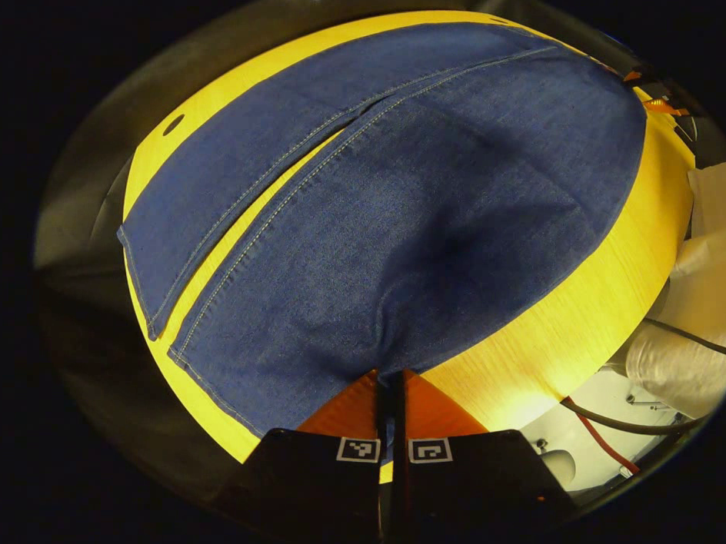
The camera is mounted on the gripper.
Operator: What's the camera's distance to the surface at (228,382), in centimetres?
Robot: Roughly 15.7 cm from the viewpoint.
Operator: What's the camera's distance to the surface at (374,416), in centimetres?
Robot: Roughly 8.6 cm from the viewpoint.
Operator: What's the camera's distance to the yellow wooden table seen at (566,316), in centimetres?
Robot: Roughly 10.9 cm from the viewpoint.
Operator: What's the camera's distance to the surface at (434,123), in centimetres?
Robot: Roughly 13.6 cm from the viewpoint.
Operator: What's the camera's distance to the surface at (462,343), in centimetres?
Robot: Roughly 12.2 cm from the viewpoint.
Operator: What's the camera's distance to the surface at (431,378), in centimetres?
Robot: Roughly 12.6 cm from the viewpoint.
